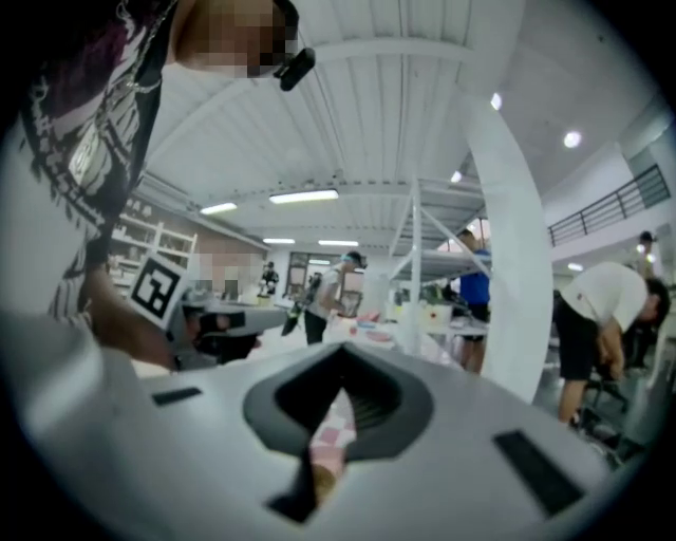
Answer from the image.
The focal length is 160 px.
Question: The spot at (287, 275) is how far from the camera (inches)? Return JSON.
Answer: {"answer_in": 203}

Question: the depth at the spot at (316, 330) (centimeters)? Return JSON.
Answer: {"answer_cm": 158}

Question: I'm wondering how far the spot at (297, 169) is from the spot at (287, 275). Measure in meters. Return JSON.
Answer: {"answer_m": 3.65}

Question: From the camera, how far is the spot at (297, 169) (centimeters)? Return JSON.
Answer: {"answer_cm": 222}

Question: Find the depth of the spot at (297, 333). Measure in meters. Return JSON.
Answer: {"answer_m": 3.37}

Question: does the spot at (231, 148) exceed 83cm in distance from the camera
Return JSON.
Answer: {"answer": true}

